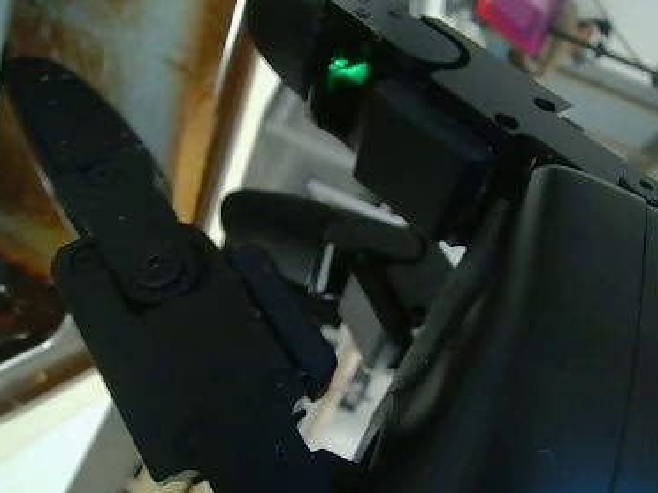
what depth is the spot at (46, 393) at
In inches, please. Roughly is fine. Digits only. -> 5
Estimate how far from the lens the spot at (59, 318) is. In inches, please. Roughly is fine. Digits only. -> 5
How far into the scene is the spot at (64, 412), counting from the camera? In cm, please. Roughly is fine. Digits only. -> 14
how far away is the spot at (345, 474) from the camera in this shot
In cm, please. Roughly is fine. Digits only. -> 7
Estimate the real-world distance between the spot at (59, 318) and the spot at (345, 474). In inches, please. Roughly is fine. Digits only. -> 4
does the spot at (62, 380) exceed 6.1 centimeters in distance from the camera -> yep
